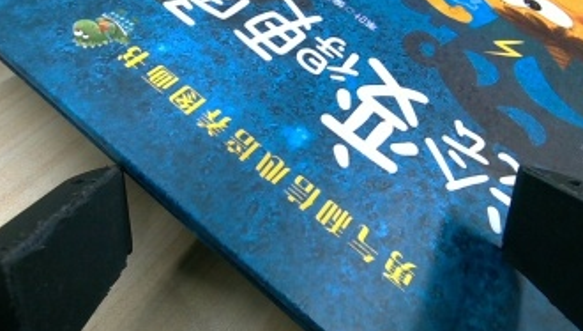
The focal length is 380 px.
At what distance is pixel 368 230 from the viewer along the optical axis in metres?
0.09

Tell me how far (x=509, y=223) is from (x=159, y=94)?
8.8cm

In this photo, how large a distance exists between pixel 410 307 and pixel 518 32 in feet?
0.44

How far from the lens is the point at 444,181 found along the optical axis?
0.10 meters

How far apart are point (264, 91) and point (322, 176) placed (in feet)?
0.09

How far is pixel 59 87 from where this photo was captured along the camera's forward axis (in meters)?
0.09

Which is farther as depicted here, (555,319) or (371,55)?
(371,55)

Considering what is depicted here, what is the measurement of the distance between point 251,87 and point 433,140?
0.169ft

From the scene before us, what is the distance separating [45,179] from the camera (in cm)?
12.0

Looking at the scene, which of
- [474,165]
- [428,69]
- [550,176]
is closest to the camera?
[550,176]

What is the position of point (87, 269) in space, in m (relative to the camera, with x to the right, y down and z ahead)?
(-0.036, 0.019, 0.068)

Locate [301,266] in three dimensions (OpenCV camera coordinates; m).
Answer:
(0.002, 0.021, 0.080)

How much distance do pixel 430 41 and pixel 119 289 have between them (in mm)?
131

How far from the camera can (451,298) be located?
8.5 centimetres

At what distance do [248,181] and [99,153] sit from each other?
6.9cm

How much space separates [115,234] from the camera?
3.04 inches

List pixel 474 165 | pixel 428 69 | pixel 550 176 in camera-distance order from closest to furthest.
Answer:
pixel 550 176 → pixel 474 165 → pixel 428 69

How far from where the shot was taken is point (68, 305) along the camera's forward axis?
6.3 cm

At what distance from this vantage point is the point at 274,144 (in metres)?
0.09

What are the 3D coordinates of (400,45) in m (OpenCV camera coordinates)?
(0.037, -0.041, 0.130)

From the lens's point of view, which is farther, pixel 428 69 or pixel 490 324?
pixel 428 69

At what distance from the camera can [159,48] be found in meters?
0.10
